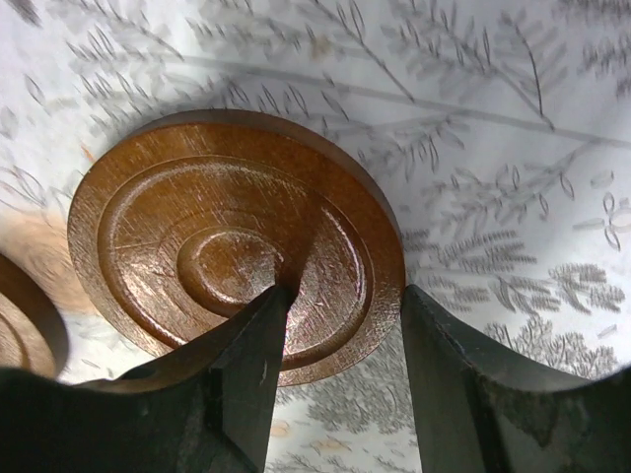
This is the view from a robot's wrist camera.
camera-to-pixel x=315, y=149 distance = 0.119 m
camera-to-pixel x=561, y=178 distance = 0.122 m
camera-to-pixel x=234, y=148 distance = 0.121 m
camera-to-pixel x=6, y=328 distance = 0.167 m
camera-to-pixel x=280, y=46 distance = 0.111 m
